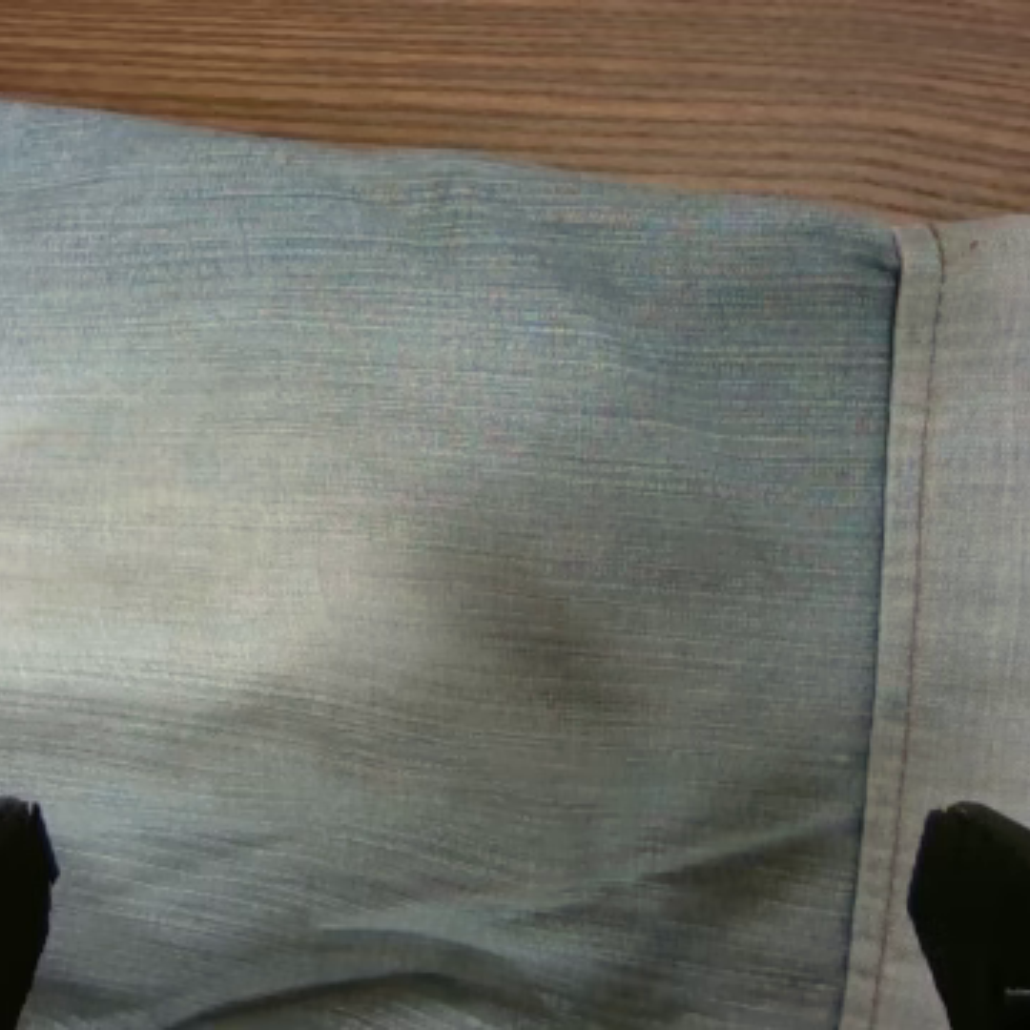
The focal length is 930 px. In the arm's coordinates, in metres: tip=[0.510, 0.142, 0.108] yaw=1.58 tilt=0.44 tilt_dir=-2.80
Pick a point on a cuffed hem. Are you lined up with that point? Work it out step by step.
Cuffed hem: at (991, 576)
Where the gripper would land: (560, 660)
Offset right in the picture ≈ 0.089 m
Offset up in the picture ≈ 0.020 m
Picture right, in the arm's axes = (cos(yaw), sin(yaw)) = (cos(1.58), sin(1.58)) = (-0.009, 1.000)
Picture up, in the arm's axes = (-sin(yaw), cos(yaw)) = (-1.000, -0.009)
Move = offset right × picture right + offset up × picture up = 0.089 × (-0.009, 1.000) + 0.020 × (-1.000, -0.009) = (-0.021, 0.089) m
Goal = tip + move = (0.510, 0.142) + (-0.021, 0.089) = (0.489, 0.231) m
Distance to move = √((-0.021)² + 0.089²) = 0.091 m
Lined up (within 0.02 m)? 0.091 ≥ 0.02, so no
